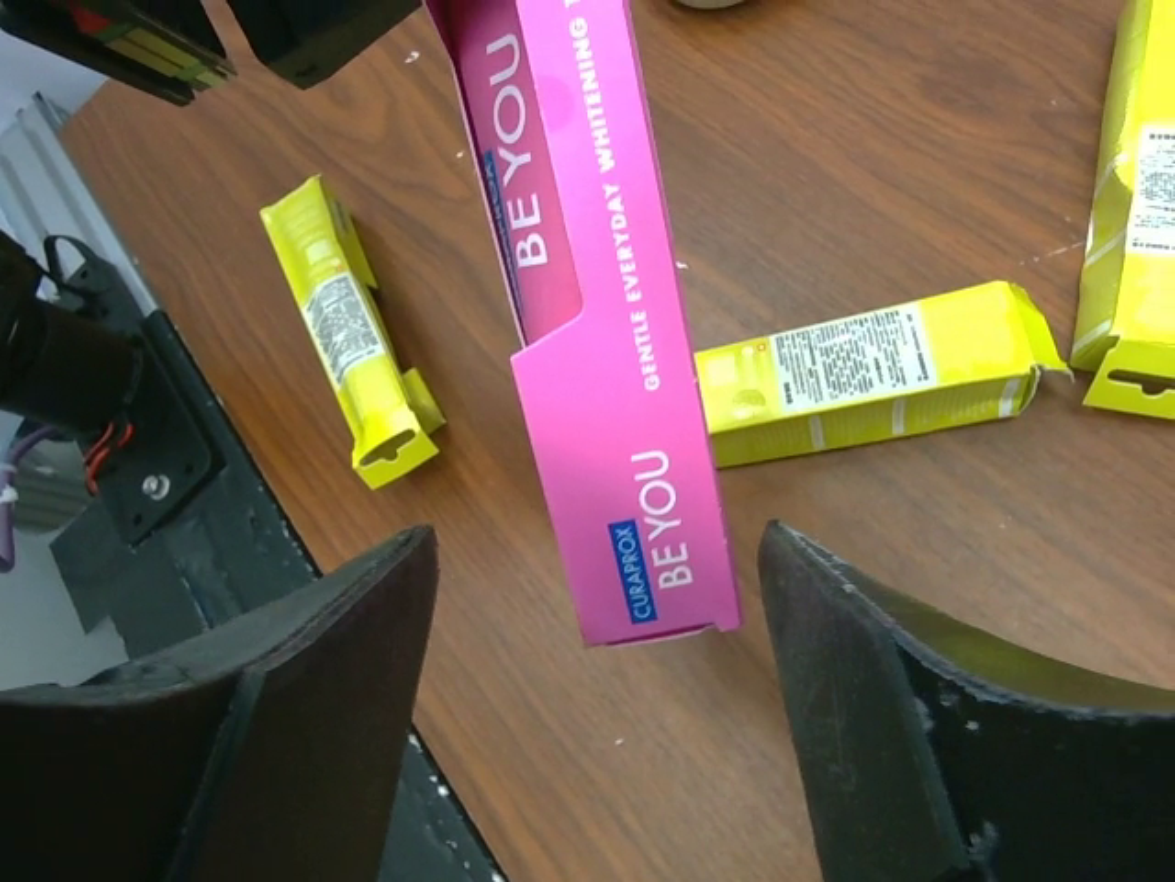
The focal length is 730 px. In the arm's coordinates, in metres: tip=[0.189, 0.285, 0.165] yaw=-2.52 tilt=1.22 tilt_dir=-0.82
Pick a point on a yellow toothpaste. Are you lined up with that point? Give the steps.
Yellow toothpaste: pixel (390, 408)
Going straight down, the gripper lands at: (595, 539)
Gap right in the image ~ -0.136 m
Gap up in the image ~ 0.089 m
Image right, in the arm's axes = (cos(yaw), sin(yaw)) = (cos(-2.52), sin(-2.52)) = (-0.813, -0.582)
Image up, in the arm's axes = (-sin(yaw), cos(yaw)) = (0.582, -0.813)
Move = gap right * image right + gap up * image up = -0.136 * (-0.813, -0.582) + 0.089 * (0.582, -0.813) = (0.162, 0.007) m
Goal = tip + move = (0.189, 0.285) + (0.162, 0.007) = (0.351, 0.292) m
Distance to move = sqrt(0.162**2 + 0.007**2) = 0.162 m
Lined up (within 0.02 m)? 0.162 >= 0.02, so no
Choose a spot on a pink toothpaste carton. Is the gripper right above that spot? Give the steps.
Pink toothpaste carton: pixel (548, 68)
Going straight down, the gripper lands at: (595, 539)
Gap right in the image ~ 0.011 m (as if seen from straight overhead; perspective puts the point's pixel left of the landing spot)
Gap up in the image ~ 0.065 m
Image right, in the arm's axes = (cos(yaw), sin(yaw)) = (cos(-2.52), sin(-2.52)) = (-0.813, -0.582)
Image up, in the arm's axes = (-sin(yaw), cos(yaw)) = (0.582, -0.813)
Move = gap right * image right + gap up * image up = 0.011 * (-0.813, -0.582) + 0.065 * (0.582, -0.813) = (0.029, -0.059) m
Goal = tip + move = (0.189, 0.285) + (0.029, -0.059) = (0.218, 0.226) m
Distance to move = sqrt(0.029**2 + (-0.059)**2) = 0.066 m
Lined up (within 0.02 m)? 0.066 >= 0.02, so no
